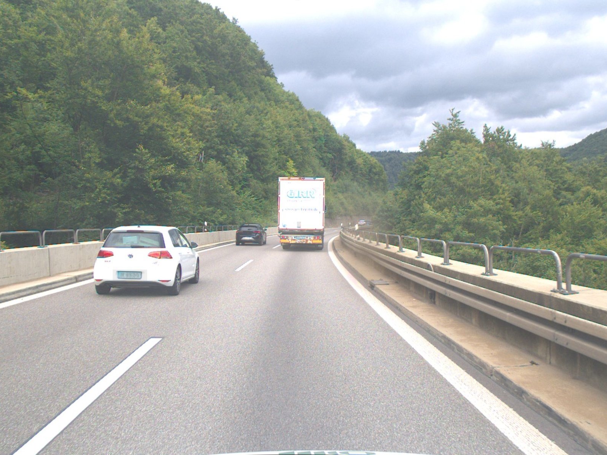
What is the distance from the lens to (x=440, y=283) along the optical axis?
10.6 m

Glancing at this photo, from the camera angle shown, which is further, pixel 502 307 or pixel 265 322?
pixel 265 322

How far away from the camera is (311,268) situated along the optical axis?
2117 centimetres

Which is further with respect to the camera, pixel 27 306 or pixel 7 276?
pixel 7 276

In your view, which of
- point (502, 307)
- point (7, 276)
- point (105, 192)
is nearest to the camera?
point (502, 307)

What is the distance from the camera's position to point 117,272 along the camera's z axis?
37.0ft

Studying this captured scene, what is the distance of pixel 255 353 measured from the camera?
23.8ft

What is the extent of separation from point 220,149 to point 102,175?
89.4 ft

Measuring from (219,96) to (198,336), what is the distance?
72.0 meters

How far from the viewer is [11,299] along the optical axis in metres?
11.8

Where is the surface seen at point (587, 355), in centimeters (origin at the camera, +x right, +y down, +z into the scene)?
(263, 113, 572)

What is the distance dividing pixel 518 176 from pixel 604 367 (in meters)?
69.0

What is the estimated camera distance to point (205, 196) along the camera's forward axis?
56.5 metres

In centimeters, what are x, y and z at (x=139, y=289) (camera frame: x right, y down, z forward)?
(-305, 111, 1139)

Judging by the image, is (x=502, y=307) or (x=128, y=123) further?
(x=128, y=123)

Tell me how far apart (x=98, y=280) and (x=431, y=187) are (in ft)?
212

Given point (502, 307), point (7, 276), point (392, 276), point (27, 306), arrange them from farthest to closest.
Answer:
1. point (392, 276)
2. point (7, 276)
3. point (27, 306)
4. point (502, 307)

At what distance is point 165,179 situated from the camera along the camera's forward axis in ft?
129

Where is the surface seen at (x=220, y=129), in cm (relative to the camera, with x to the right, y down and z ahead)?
(-845, -950, 6231)

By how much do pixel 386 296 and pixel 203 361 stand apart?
7137 millimetres

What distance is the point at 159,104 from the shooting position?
39.9m

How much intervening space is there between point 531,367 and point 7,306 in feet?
29.1

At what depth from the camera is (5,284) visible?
13.1m
